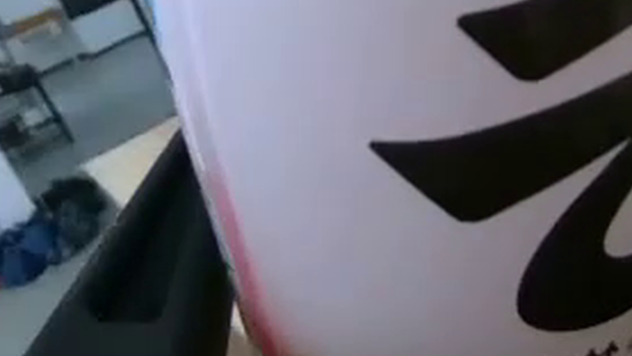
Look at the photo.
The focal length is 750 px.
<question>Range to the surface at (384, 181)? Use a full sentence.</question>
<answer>The scene depth at the surface at (384, 181) is 64mm.</answer>
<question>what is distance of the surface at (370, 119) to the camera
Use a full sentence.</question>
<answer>In this image, the depth of the surface at (370, 119) is roughly 61mm.</answer>
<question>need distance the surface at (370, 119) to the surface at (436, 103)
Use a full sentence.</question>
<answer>Measured point to point, the surface at (370, 119) and the surface at (436, 103) are 6mm apart.</answer>
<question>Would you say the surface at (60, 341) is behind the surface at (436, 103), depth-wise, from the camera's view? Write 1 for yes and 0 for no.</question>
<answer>1</answer>
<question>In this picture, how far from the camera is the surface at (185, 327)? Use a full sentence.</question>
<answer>The estimated depth of the surface at (185, 327) from the camera is 83mm.</answer>
